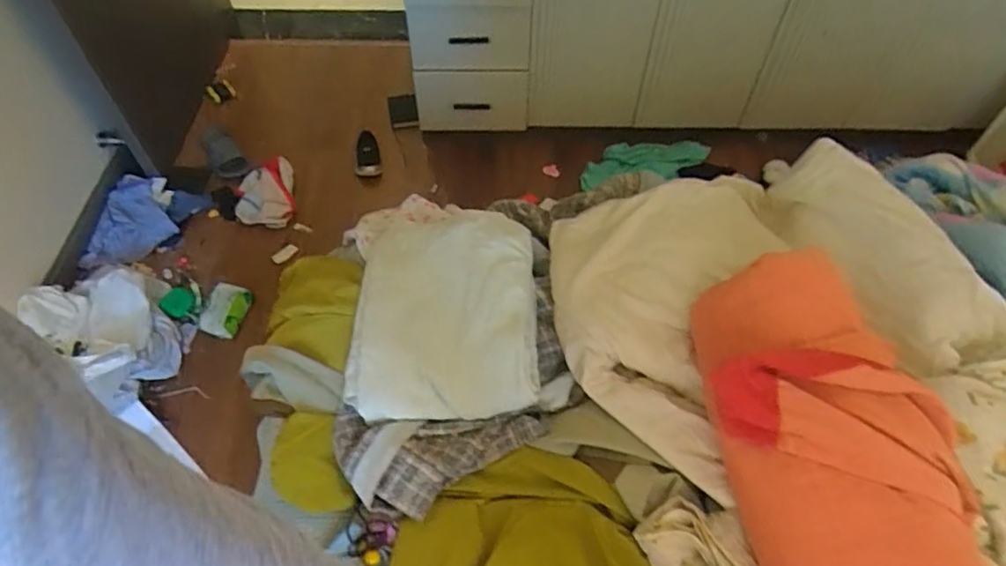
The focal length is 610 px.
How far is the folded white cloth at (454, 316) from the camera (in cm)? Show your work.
Opposite edges: (457, 211), (457, 419)
Actual span ≈ 31.4 cm
Apparent span = 419 − 211 = 208 px
Depth = focal length × actual span ÷ apparent span = 610 × 31.4 ÷ 208 = 92.1 cm
